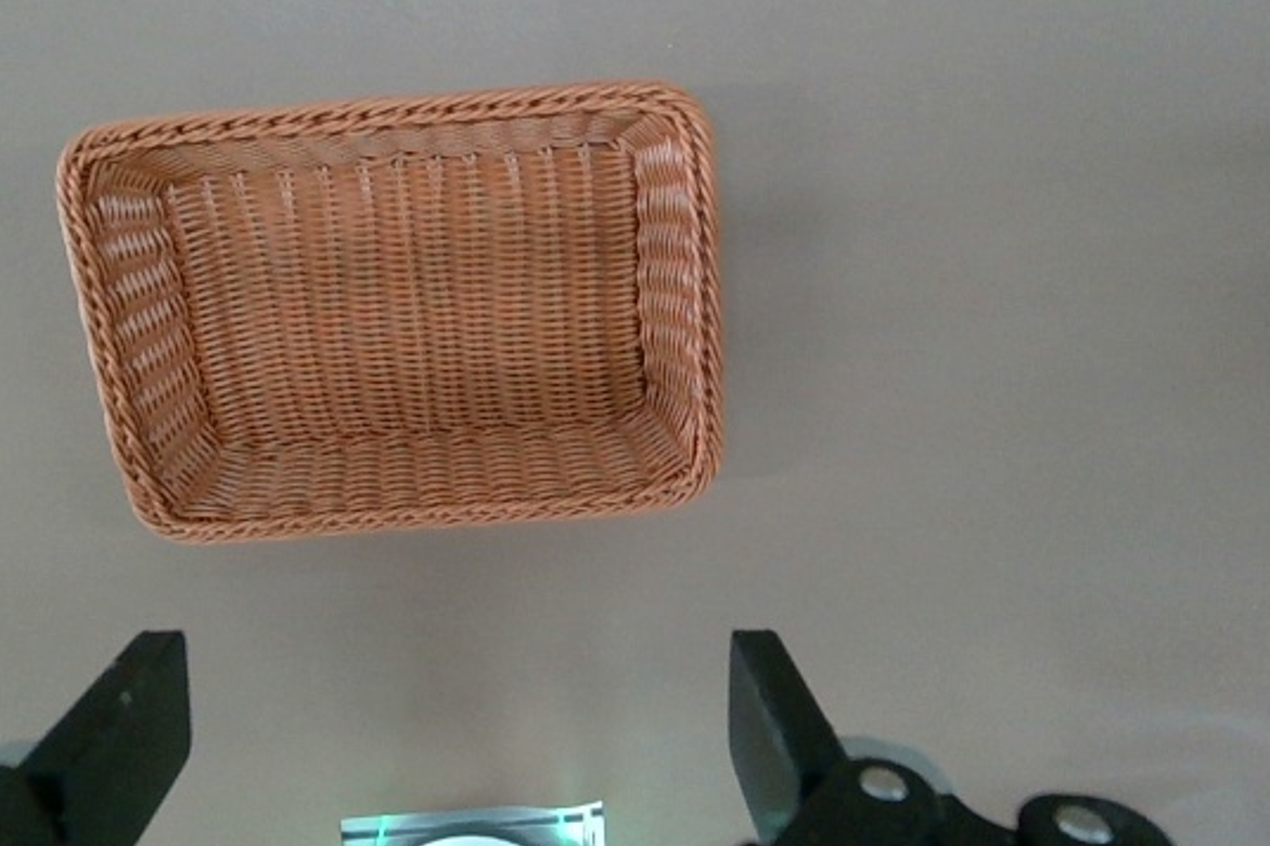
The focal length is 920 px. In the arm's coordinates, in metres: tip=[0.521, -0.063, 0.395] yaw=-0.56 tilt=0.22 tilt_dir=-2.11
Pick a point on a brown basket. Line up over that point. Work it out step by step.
Brown basket: at (425, 311)
Going straight down, the gripper lands at: (496, 205)
Error right in the picture ≈ -0.044 m
Error up in the picture ≈ -0.063 m
Picture right, in the arm's axes = (cos(yaw), sin(yaw)) = (cos(-0.56), sin(-0.56)) = (0.847, -0.531)
Picture up, in the arm's axes = (-sin(yaw), cos(yaw)) = (0.531, 0.847)
Move = error right × picture right + error up × picture up = -0.044 × (0.847, -0.531) + (-0.063) × (0.531, 0.847) = (-0.071, -0.030) m
Target = tip + move = (0.521, -0.063) + (-0.071, -0.030) = (0.450, -0.093) m
Distance to move = √((-0.071)² + (-0.030)²) = 0.077 m
Already lined up (within 0.02 m)? 0.077 ≥ 0.02, so no
